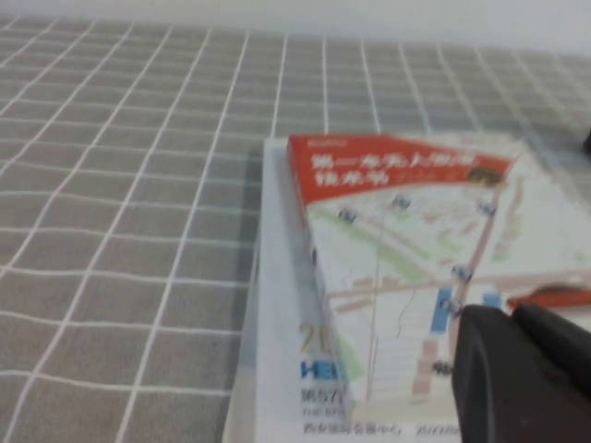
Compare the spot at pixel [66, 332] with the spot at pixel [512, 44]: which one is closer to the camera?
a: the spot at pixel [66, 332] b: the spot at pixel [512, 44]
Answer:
a
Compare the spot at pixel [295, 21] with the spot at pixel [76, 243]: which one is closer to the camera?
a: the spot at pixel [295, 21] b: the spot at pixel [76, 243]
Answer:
b
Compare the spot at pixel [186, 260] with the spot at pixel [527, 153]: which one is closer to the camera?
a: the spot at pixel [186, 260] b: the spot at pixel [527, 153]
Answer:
a
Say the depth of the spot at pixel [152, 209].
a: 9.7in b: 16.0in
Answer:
b
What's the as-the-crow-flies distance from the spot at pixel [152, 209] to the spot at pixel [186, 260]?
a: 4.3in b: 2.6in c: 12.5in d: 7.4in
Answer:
b
